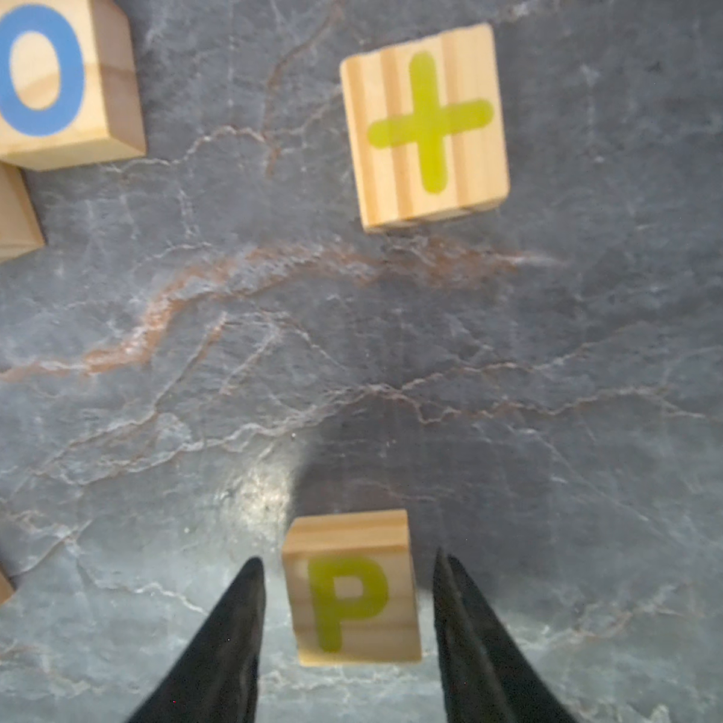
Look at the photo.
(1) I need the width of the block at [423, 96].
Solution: 2.9 cm
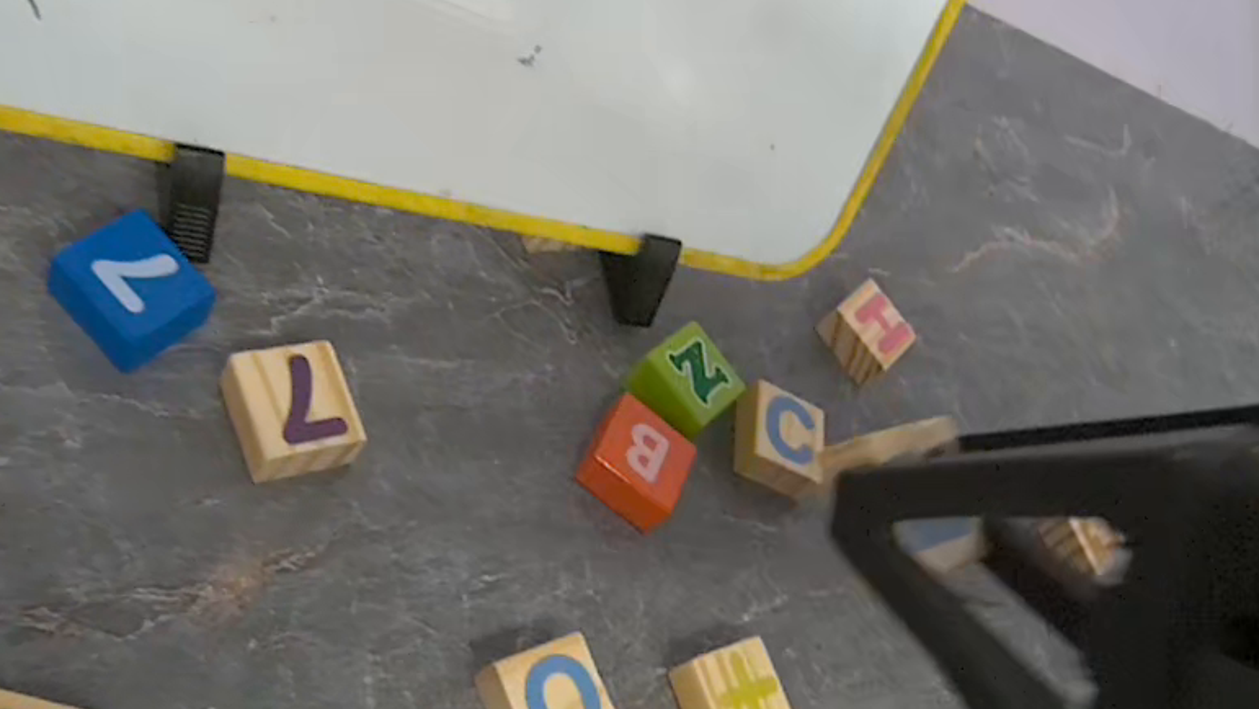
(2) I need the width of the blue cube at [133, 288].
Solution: 3.1 cm
